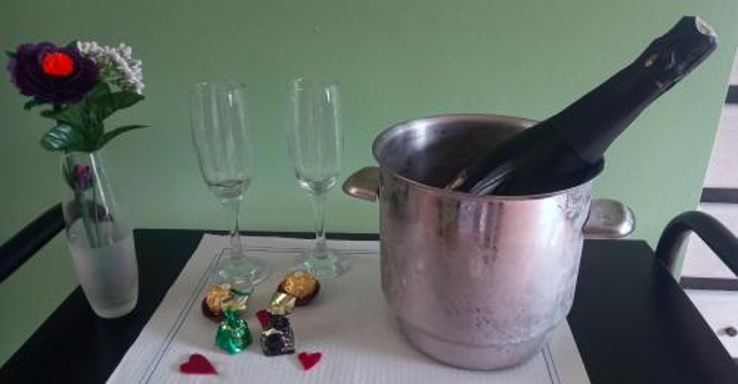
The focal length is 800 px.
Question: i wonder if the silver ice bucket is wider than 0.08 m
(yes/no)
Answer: Yes.

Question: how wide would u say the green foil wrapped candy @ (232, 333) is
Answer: Roughly 0.031 m.

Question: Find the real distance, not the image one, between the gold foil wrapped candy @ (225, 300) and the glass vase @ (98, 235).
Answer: Roughly 0.133 m.

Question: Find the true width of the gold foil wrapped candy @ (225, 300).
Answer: Roughly 0.032 m.

